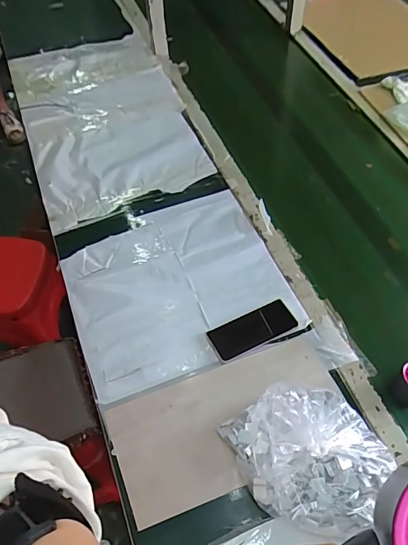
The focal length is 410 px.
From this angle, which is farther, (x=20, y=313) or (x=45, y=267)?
(x=45, y=267)

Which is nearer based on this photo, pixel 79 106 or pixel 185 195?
pixel 185 195

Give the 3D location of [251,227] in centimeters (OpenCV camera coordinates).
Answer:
(10.1, -7.7, 89.0)

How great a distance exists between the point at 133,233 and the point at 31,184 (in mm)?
1451

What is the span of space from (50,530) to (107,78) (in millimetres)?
1269

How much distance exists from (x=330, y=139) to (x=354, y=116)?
0.365ft

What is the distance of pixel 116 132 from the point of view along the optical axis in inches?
44.67

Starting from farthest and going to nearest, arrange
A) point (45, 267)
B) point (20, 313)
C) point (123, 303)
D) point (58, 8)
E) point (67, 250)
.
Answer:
point (58, 8), point (45, 267), point (20, 313), point (67, 250), point (123, 303)

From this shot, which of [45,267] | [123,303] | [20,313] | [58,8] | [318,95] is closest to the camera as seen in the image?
[123,303]

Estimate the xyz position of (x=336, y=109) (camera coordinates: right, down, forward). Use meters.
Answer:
(0.385, -0.432, 1.287)

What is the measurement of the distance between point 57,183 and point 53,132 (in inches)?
7.29

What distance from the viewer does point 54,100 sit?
1.25 metres

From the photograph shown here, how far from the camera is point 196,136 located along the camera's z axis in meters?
1.12

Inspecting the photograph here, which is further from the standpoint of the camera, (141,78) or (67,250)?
(141,78)

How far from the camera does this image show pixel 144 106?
1.20m

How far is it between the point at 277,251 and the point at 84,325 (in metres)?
0.41

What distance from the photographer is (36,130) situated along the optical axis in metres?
1.16

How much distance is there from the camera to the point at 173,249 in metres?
0.89

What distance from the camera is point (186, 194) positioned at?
98.7cm

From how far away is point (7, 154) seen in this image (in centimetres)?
227.5

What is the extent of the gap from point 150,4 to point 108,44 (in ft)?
0.52

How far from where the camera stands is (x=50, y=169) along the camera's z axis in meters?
1.06

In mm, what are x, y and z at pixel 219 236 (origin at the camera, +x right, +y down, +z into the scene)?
(35, -58, 885)
